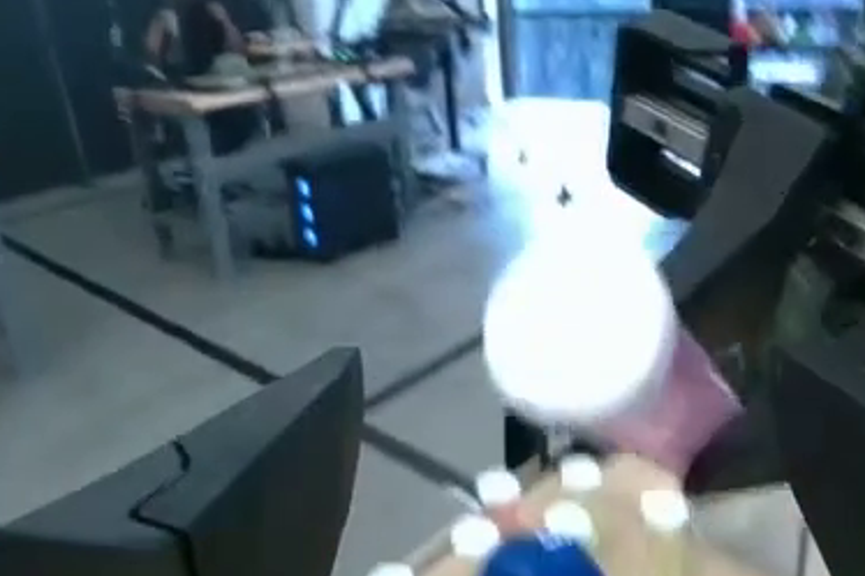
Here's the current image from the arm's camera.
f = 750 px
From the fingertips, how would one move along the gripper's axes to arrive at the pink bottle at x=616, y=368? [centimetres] 0.7 cm right, 0.4 cm up, 0.5 cm back
